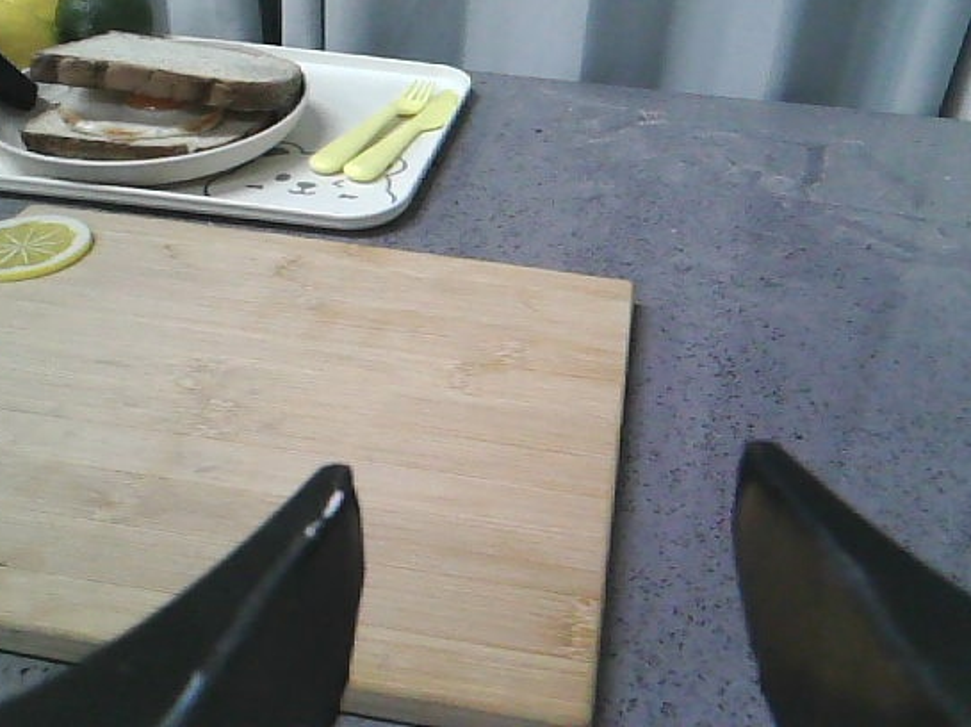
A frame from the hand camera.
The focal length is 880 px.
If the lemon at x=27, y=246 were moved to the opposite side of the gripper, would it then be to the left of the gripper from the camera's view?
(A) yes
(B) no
B
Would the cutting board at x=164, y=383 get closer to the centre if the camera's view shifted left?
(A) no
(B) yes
B
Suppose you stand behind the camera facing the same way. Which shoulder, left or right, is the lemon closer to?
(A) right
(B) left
B
